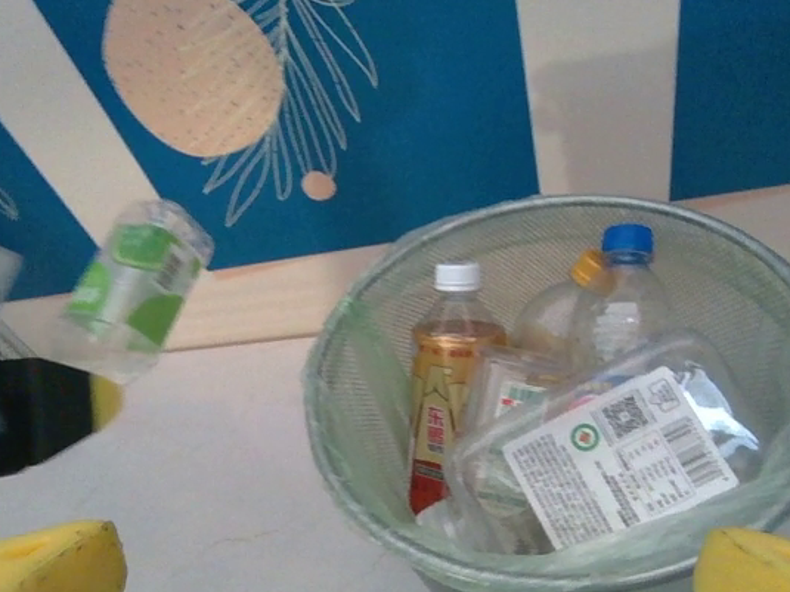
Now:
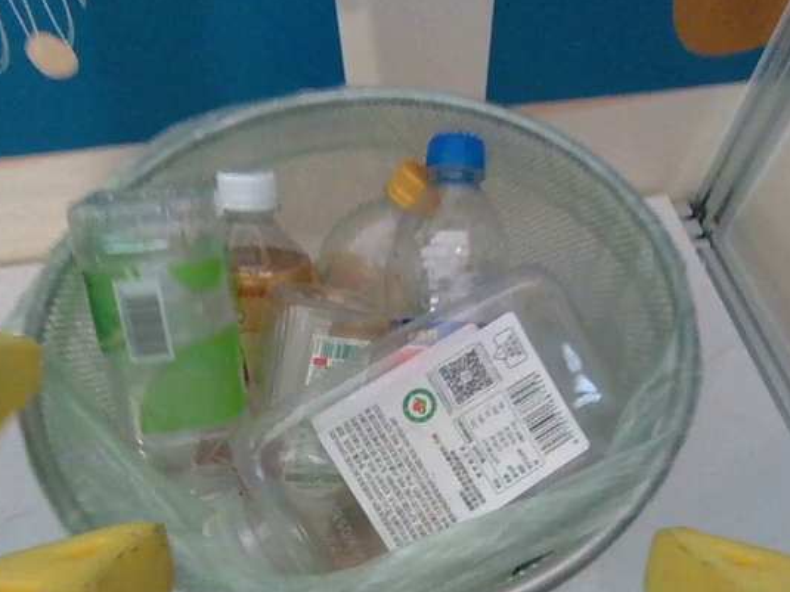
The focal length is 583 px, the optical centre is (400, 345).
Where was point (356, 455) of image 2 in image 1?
[533, 472]
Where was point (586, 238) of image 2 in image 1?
[752, 309]
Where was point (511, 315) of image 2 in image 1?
[665, 368]
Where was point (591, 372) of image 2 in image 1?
[740, 417]
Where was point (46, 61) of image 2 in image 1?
[314, 190]
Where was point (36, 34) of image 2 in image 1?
[310, 172]
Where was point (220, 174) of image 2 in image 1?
[439, 265]
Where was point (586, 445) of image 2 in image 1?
[736, 482]
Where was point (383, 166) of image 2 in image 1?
[567, 254]
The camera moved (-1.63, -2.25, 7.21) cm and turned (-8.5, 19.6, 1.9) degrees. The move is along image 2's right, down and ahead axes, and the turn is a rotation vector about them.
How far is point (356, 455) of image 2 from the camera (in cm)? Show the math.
Match in image 1: (533, 472)
Lens distortion: small
With the camera's turn undone = (533, 472) rotated by (8.5, -19.6, -1.9) degrees = (333, 380)
Parallax in y = 380 - 455 = -75 px
Pixels from centre = 380 - 345 = 35 px
Depth = (focal length × move down - pixels from centre × move ahead) / parallax = (583 × (-2.25) - 35 × 7.21) / (-75) = (-1311.75 - 252.35) / (-75) = -1564.1 / (-75) = 20.9 cm
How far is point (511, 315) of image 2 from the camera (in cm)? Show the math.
Match in image 1: (665, 368)
Lens distortion: small
With the camera's turn undone = (665, 368) rotated by (8.5, -19.6, -1.9) degrees = (449, 277)
Parallax in x = 449 - 511 = -62 px
Pixels from centre = 449 - 400 = 49 px
Depth = (focal length × move right - pixels from centre × move ahead) / parallax = (583 × (-1.63) - 49 × 7.21) / (-62) = (-950.29 - 353.29) / (-62) = -1303.58 / (-62) = 21.0 cm
